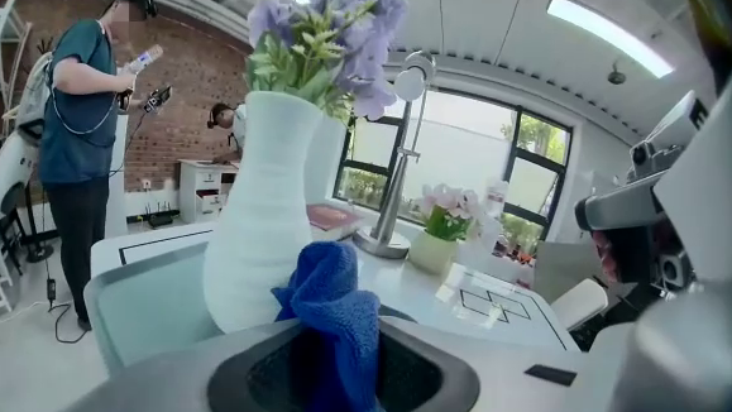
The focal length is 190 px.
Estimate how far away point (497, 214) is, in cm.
193.7
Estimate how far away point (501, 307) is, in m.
0.299
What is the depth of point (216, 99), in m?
1.982
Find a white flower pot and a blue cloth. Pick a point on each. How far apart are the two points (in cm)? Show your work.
White flower pot: at (262, 231), depth: about 13.0 cm
Blue cloth: at (321, 295), depth: about 8.4 cm
Gap in the image plane: about 5.5 cm
Depth gap = 13.0 - 8.4 = 4.6 cm
Distance = sqrt(gap in the image plane^2 + depth gap^2) = sqrt(5.5^2 + 4.6^2) = 7.2 cm
